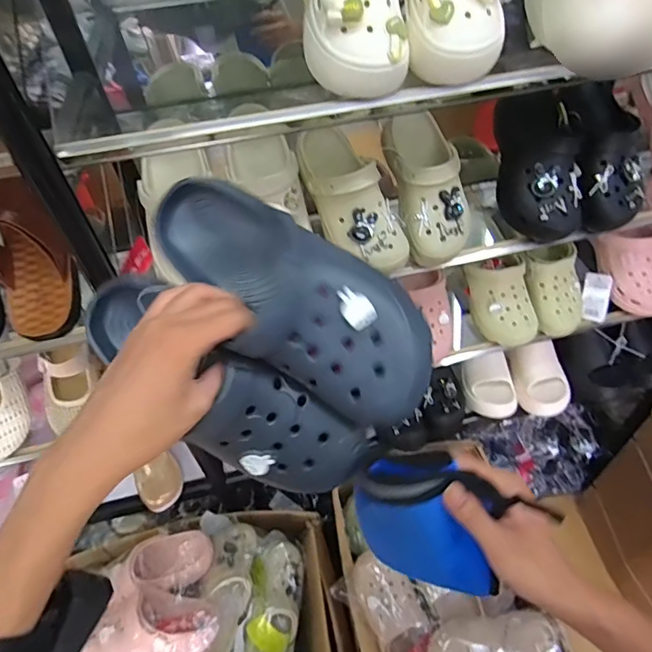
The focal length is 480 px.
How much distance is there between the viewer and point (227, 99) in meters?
0.757

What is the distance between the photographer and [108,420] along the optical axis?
317 millimetres

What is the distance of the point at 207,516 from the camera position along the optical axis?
1056 millimetres

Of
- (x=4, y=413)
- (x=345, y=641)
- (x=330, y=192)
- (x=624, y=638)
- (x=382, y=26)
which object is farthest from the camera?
(x=345, y=641)

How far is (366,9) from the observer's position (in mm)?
446

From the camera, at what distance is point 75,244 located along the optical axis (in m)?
0.535

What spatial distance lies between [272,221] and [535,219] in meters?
0.466

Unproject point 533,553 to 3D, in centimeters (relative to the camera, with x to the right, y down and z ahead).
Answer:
(16.0, 17.3, 38.2)

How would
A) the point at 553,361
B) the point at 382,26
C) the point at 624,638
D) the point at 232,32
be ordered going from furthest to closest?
1. the point at 232,32
2. the point at 553,361
3. the point at 382,26
4. the point at 624,638

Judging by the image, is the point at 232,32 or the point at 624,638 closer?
the point at 624,638

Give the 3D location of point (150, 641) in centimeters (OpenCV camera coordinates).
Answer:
(-29.3, 52.3, 85.6)

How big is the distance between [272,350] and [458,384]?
80.5 cm

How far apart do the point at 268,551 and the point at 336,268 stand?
2.765 ft

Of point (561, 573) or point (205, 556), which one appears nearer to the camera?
point (561, 573)

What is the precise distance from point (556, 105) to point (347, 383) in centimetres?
58.8

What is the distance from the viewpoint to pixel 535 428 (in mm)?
1466

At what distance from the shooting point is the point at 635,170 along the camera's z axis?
2.155 feet

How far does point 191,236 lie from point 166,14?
1.141m

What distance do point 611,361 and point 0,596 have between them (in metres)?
1.122

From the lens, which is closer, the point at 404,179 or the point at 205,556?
the point at 404,179

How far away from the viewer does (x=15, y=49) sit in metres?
0.512

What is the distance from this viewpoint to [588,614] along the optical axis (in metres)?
0.378

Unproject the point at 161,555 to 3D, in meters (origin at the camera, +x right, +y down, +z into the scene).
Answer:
(-0.318, 0.440, 0.978)
